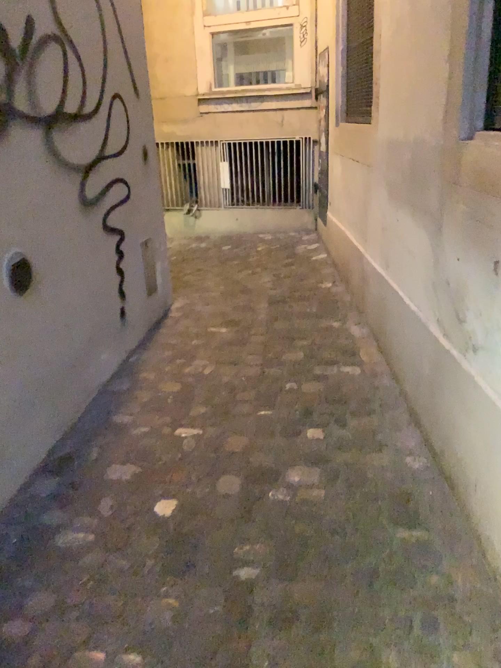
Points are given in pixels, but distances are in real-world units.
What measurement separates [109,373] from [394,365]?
1.29m

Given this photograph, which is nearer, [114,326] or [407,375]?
[407,375]

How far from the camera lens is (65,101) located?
215cm

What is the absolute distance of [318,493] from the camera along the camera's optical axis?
5.96 ft

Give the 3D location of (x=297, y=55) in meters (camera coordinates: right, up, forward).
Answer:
(0.40, 2.24, 4.57)

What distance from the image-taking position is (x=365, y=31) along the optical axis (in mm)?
3268

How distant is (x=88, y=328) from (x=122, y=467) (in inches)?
26.1

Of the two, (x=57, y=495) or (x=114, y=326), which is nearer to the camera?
(x=57, y=495)

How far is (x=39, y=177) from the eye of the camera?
77.6 inches

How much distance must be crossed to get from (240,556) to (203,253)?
3222 millimetres

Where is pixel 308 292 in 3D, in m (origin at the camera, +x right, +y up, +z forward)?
(0.37, 0.21, 3.46)

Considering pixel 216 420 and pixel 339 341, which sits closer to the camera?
pixel 216 420

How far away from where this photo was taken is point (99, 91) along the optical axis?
244 cm

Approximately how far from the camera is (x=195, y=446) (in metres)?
2.09

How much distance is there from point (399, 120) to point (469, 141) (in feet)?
2.35

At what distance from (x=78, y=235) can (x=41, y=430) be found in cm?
79

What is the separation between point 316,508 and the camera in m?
1.75

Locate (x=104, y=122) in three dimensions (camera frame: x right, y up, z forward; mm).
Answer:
(-652, 918, 2496)

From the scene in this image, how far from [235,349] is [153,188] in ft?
3.38

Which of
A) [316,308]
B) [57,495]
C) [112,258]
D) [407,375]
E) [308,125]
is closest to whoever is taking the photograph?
[57,495]

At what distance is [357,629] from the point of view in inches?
54.1

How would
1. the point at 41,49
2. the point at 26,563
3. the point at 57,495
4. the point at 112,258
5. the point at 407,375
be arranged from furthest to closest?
the point at 112,258 > the point at 407,375 > the point at 41,49 > the point at 57,495 > the point at 26,563

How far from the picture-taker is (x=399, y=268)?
230 cm
